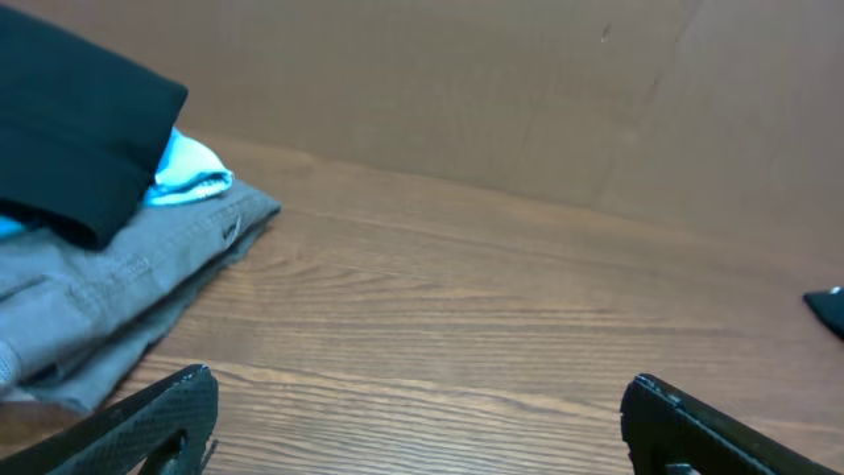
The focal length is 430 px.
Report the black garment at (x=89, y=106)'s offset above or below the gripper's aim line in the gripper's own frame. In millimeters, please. 27 millimeters up
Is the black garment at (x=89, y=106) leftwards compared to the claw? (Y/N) Y
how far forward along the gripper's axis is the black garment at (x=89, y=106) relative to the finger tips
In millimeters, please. around 222 millimeters
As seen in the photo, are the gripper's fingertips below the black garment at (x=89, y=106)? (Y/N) Y
